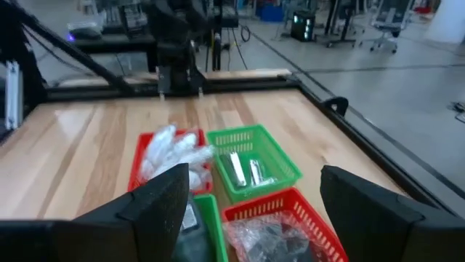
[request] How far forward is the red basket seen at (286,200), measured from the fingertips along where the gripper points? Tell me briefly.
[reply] Approximately 0.182 m.
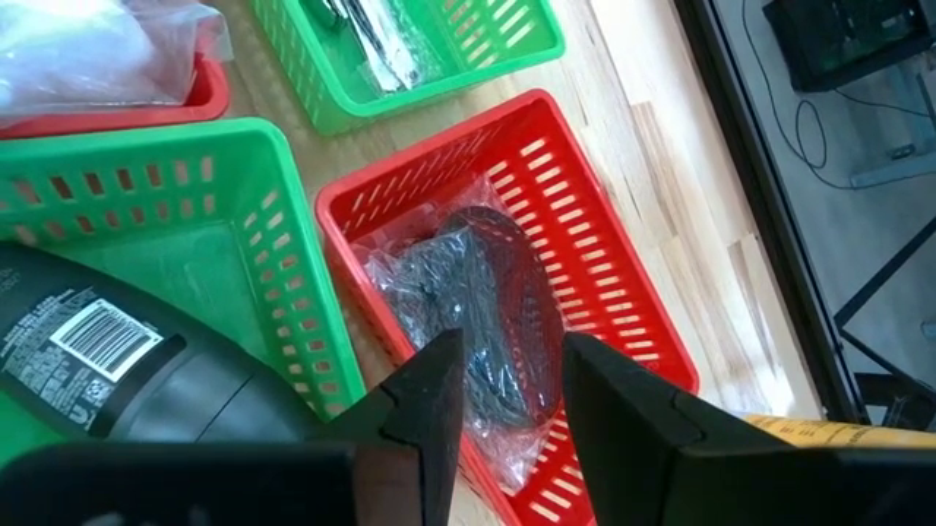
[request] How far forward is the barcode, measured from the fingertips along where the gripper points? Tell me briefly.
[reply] Approximately 0.018 m.
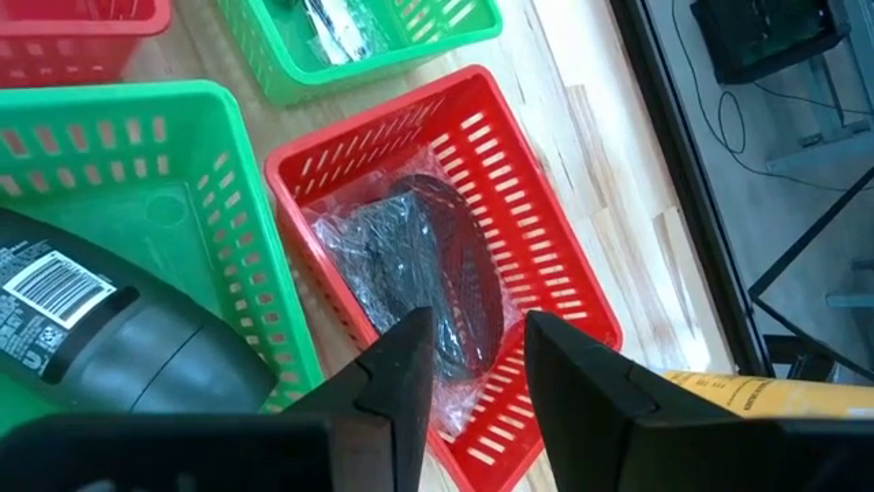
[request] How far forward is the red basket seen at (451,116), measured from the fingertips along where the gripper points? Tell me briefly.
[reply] Approximately 0.127 m.
